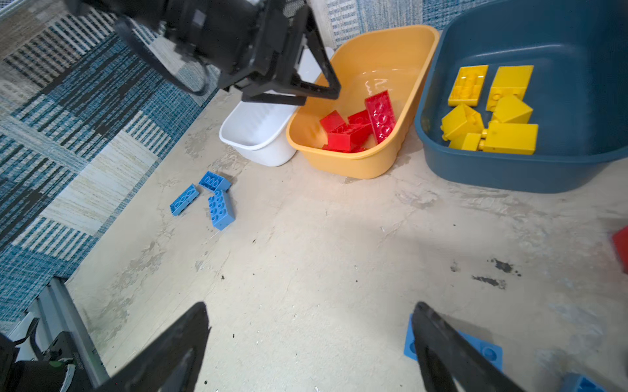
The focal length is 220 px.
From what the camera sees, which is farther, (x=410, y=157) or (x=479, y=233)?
(x=410, y=157)

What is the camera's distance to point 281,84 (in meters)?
0.18

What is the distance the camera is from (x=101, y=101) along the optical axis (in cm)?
55.5

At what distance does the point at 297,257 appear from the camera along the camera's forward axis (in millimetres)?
292

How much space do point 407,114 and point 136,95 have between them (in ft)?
2.33

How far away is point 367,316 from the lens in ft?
0.73

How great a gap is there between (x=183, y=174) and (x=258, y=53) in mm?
457

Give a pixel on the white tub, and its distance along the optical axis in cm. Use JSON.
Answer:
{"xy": [258, 135], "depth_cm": 47.9}

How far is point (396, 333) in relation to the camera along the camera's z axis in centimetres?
20.7

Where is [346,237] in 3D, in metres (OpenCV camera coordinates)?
(0.046, 0.052, 0.277)

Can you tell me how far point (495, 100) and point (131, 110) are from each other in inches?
31.42

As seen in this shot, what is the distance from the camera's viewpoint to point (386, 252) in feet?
0.81

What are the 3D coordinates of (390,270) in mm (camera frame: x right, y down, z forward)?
(86, 78, 238)

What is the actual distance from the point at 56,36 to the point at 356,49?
64.6 centimetres

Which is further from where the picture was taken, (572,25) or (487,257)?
(572,25)

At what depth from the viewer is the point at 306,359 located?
0.23 m

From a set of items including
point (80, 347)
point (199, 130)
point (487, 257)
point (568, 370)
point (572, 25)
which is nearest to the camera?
point (568, 370)

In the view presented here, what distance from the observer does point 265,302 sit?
277mm
